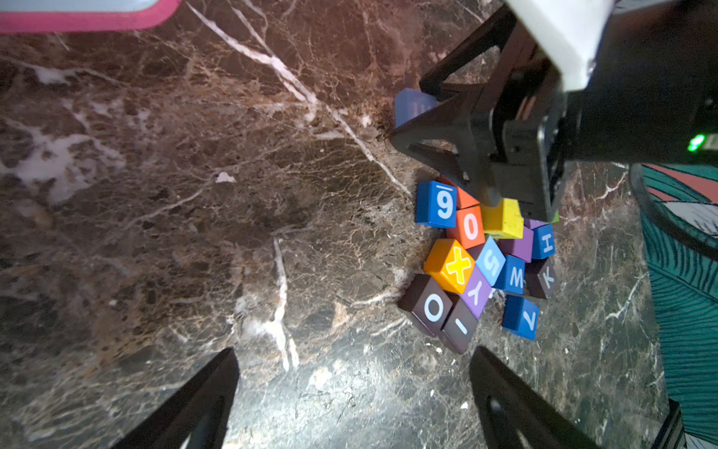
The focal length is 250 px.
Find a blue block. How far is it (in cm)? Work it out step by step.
Location: (522, 312)
Opposite edges: (504, 315), (537, 320)
Span in pixels = √((537 - 504)² + (320 - 315)²) = 33 px
Actual span ≈ 3.3 cm
Depth = focal length · actual span / span in pixels = 250 · 3.3 / 33 = 25.0 cm
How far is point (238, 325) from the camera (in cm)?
13.3
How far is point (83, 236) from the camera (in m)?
0.107
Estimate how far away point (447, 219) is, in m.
0.192
